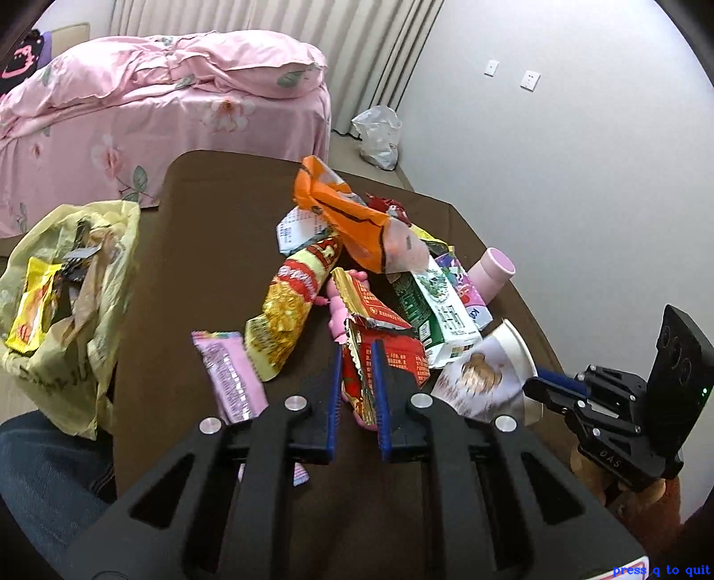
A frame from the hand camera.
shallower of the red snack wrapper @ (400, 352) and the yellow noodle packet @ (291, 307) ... The red snack wrapper
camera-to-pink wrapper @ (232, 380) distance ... 14 cm
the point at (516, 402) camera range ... 17 cm
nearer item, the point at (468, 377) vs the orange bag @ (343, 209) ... The point at (468, 377)
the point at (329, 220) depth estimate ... 24 cm
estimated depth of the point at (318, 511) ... 13 cm
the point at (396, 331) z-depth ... 14 cm
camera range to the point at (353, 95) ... 180 cm
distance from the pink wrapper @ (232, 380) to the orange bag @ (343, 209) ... 16 cm
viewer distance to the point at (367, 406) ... 11 cm
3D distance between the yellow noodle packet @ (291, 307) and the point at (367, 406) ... 9 cm
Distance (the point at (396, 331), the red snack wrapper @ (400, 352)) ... 1 cm
